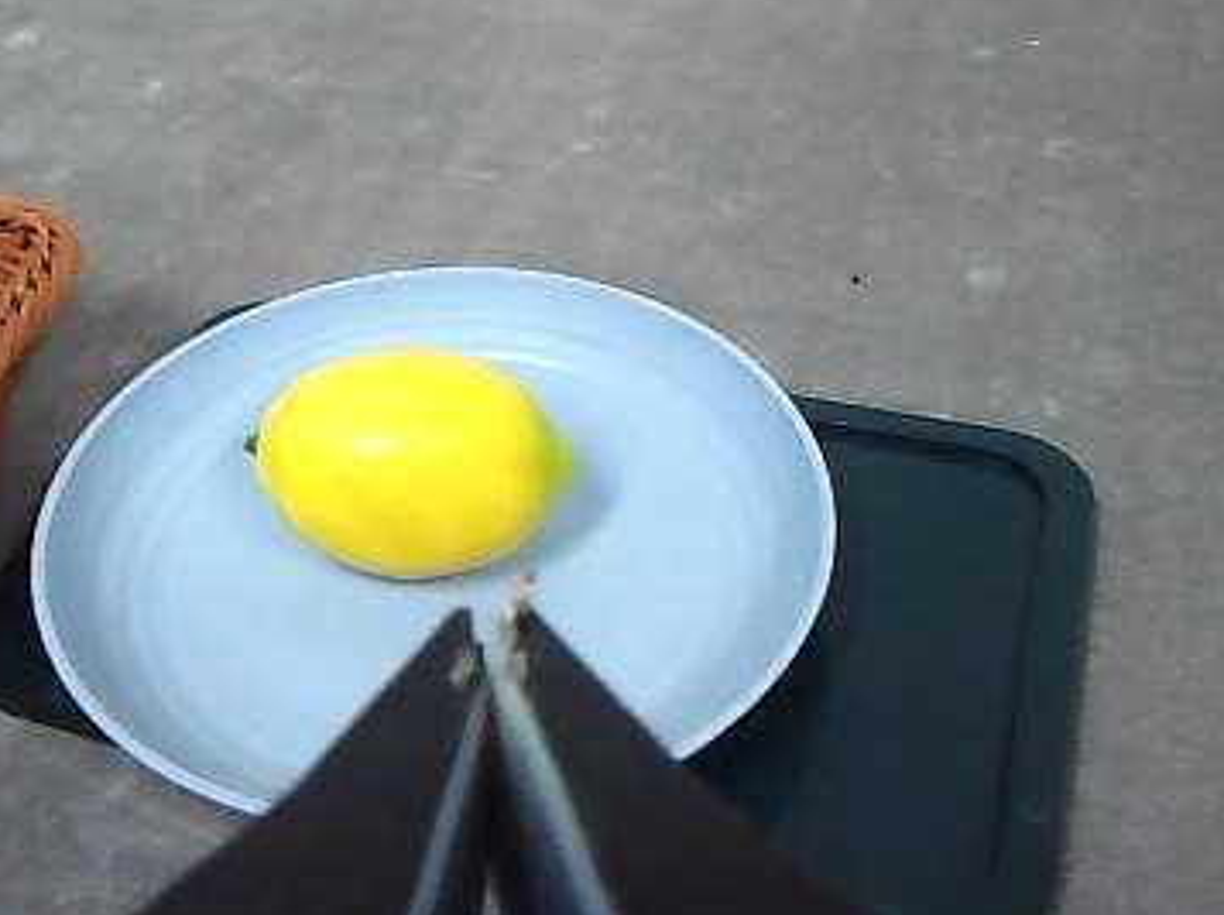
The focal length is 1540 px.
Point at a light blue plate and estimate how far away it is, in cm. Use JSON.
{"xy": [207, 639], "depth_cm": 38.0}
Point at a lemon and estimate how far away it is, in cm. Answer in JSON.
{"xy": [413, 460], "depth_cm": 36.2}
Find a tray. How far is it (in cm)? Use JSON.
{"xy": [900, 765], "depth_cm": 34.8}
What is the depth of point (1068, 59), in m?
0.593
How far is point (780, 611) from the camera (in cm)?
35.9
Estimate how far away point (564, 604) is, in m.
0.384
